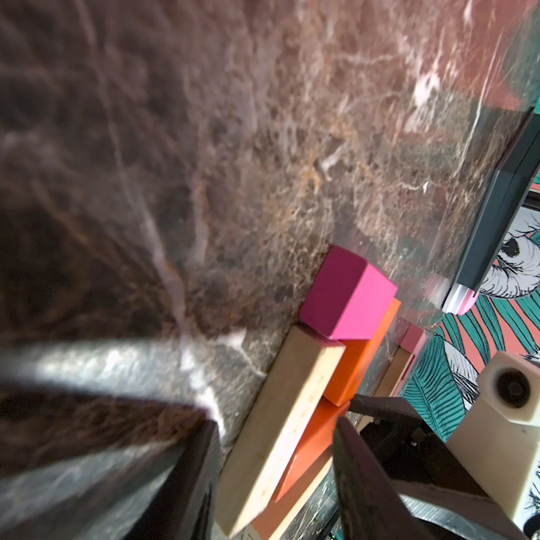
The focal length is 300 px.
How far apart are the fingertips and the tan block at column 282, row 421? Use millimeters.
13 millimeters.

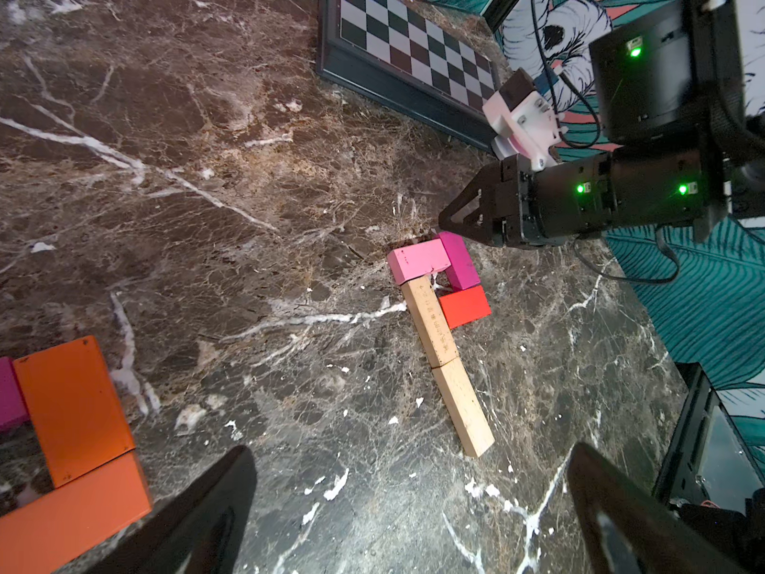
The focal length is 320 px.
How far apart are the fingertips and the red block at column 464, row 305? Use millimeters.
226 millimeters.

